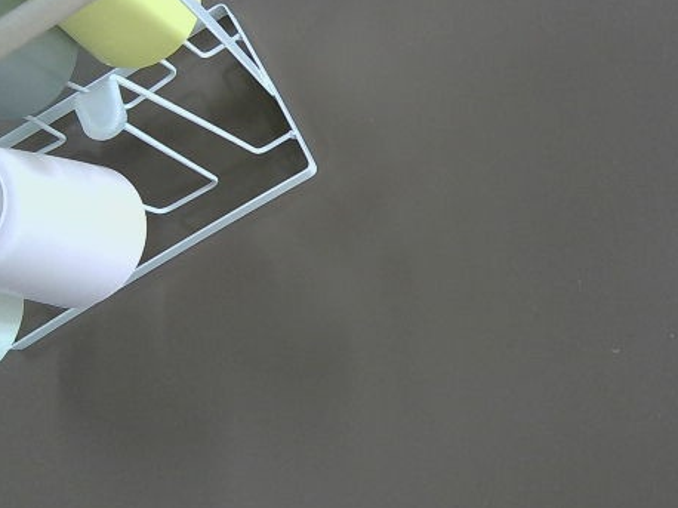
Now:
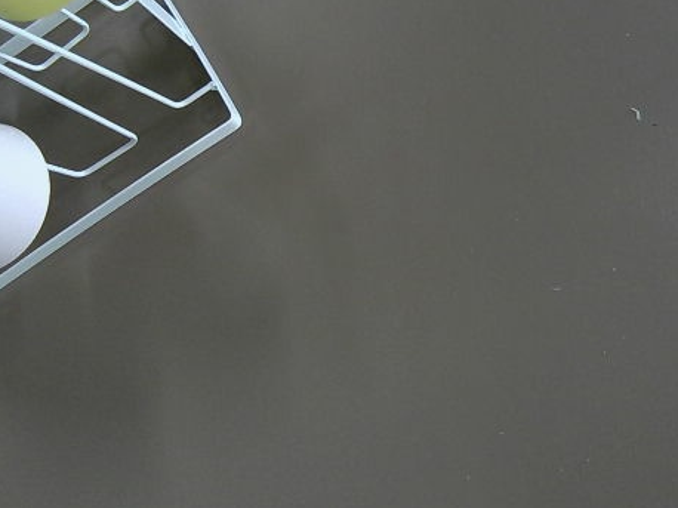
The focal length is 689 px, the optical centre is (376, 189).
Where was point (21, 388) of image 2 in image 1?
[92, 412]
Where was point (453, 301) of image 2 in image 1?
[514, 356]
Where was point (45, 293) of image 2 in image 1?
[120, 322]
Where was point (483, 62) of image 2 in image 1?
[551, 128]
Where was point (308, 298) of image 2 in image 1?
[373, 343]
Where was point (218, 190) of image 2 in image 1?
[291, 233]
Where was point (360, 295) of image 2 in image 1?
[423, 344]
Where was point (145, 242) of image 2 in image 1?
[219, 279]
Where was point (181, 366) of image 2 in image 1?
[247, 401]
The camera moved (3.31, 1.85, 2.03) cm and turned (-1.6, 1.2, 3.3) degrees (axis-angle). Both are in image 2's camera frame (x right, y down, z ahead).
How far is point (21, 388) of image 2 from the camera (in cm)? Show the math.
In image 1: (92, 412)
Lens distortion: small
Without the rotation = (92, 412) rotated by (1.6, -1.2, -3.3) degrees = (90, 409)
Shift in x = 90 - 21 = 69 px
Pixels from centre = 90 - 376 = -286 px
Depth = (focal length * move right - pixels from centre * move ahead) / shift = (689 * 3.31 - (-286) * 2.03) / 69 = (2280.59 - (-580.58)) / 69 = 2861.17 / 69 = 41.5 cm
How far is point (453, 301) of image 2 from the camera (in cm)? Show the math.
In image 1: (514, 356)
Lens distortion: small
Without the rotation = (514, 356) rotated by (1.6, -1.2, -3.3) degrees = (507, 327)
Shift in x = 507 - 453 = 54 px
Pixels from centre = 507 - 376 = 131 px
Depth = (focal length * move right - pixels from centre * move ahead) / shift = (689 * 3.31 - 131 * 2.03) / 54 = (2280.59 - 265.93) / 54 = 2014.66 / 54 = 37.3 cm
